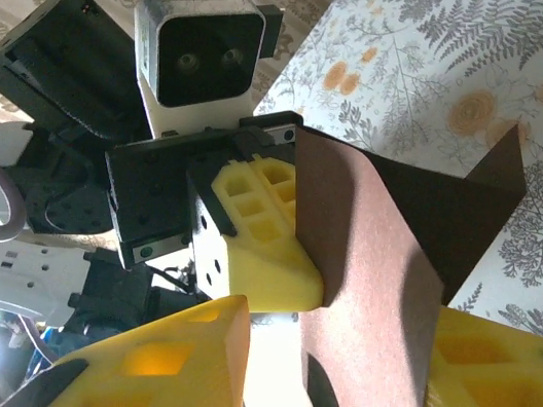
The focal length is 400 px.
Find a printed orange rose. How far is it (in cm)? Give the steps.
Location: (473, 111)
Endpoints: (454, 131), (492, 94)
Apparent size = √((492 - 454)² + (131 - 94)²) = 53 px
Physical size ≈ 3.9 cm
Depth = focal length × physical size / apparent size = 400 × 3.9 / 53 = 29.4 cm
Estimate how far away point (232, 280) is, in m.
0.142
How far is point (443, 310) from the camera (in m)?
0.080
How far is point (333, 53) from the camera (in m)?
0.519
